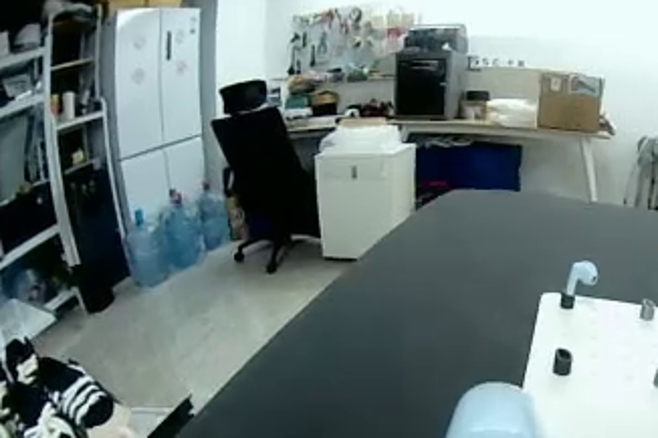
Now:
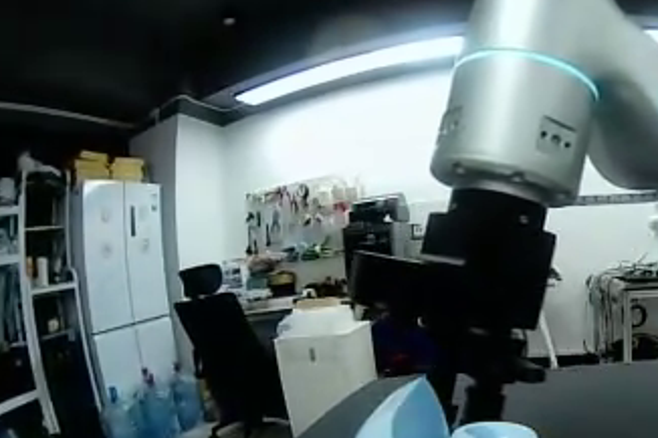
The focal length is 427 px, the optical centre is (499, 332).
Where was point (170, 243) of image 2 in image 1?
[208, 64]
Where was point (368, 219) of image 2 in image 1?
[425, 45]
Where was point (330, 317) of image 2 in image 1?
[376, 137]
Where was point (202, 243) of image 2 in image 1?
[242, 63]
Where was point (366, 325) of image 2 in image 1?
[411, 148]
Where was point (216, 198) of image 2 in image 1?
[261, 20]
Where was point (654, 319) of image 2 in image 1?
out of view
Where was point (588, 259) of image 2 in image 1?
[644, 121]
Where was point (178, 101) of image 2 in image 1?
out of view
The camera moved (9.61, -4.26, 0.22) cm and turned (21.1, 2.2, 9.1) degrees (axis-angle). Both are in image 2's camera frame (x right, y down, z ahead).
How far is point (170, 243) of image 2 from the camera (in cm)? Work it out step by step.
Match in image 1: (208, 64)
Lens distortion: too large to triangulate
Depth ~ 259.6 cm
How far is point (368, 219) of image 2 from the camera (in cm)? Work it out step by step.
Match in image 1: (425, 45)
Lens distortion: too large to triangulate
Depth ~ 266.8 cm
